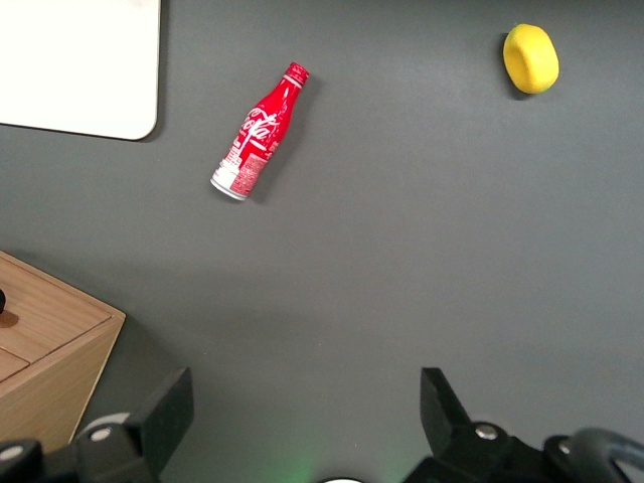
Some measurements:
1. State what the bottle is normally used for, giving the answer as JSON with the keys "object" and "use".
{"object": "bottle", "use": "holding a drink"}
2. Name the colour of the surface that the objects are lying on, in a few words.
Dark grey
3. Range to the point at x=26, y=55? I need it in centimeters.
Around 52.3 cm.
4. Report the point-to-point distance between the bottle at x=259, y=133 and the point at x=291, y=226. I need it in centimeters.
Around 13.7 cm.
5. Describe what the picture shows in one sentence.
A red and white bottle and a yellow lemon-like object lie on a grey surface, with a white flat object at the top left, a wooden box-like piece at the left, and black gripper fingers along the bottom edge.
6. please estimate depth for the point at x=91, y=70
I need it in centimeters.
Around 52.3 cm.
